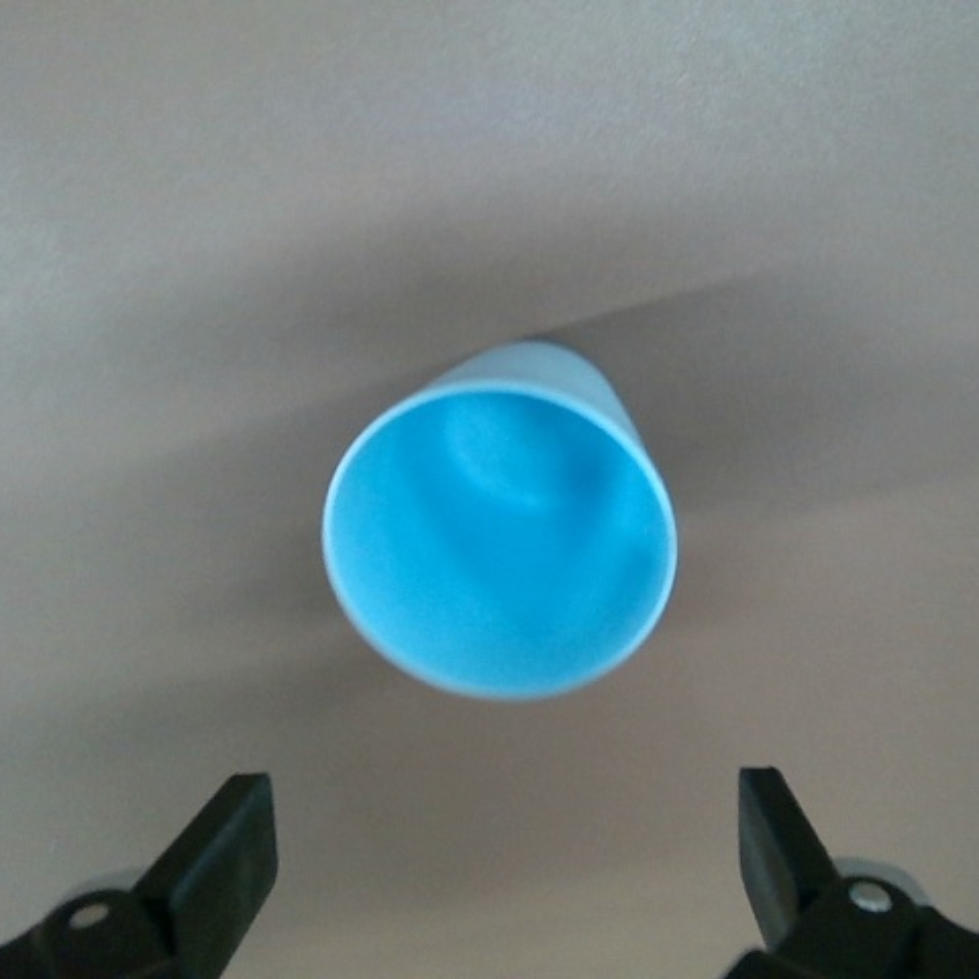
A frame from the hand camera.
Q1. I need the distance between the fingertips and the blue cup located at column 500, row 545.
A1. About 8.3 centimetres.

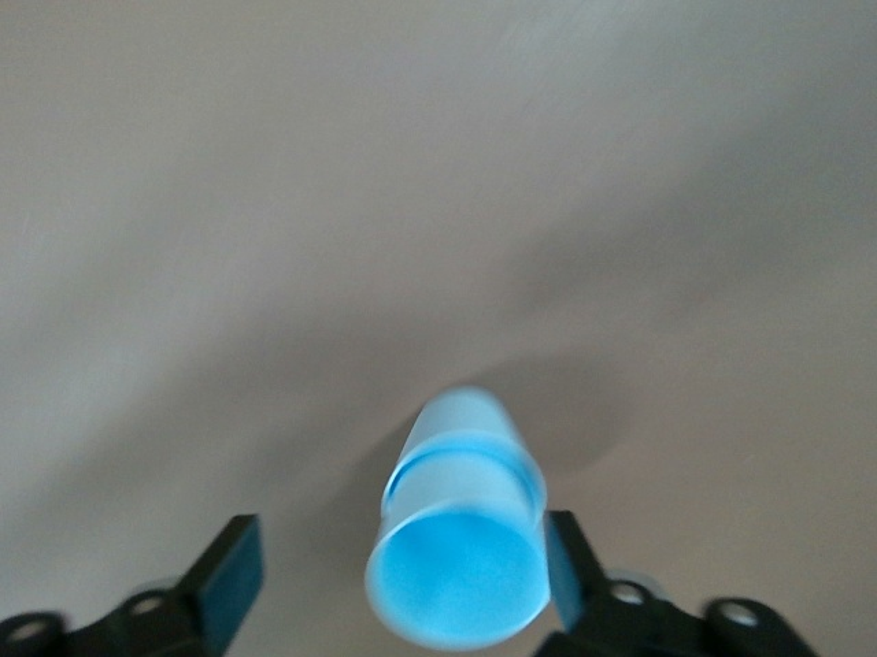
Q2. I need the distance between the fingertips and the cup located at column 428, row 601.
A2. About 6.0 centimetres.

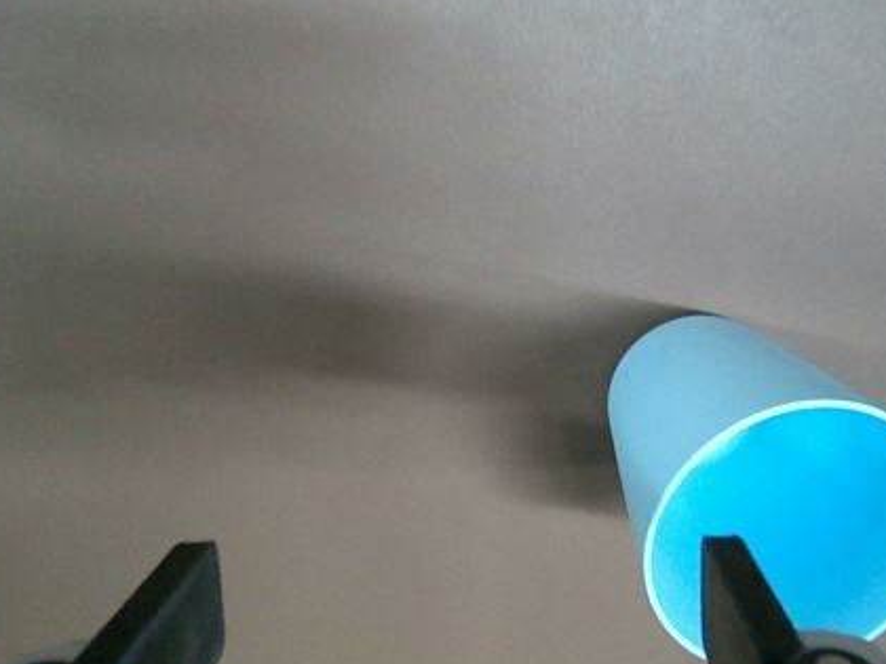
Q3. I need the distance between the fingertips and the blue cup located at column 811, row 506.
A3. About 11.5 centimetres.

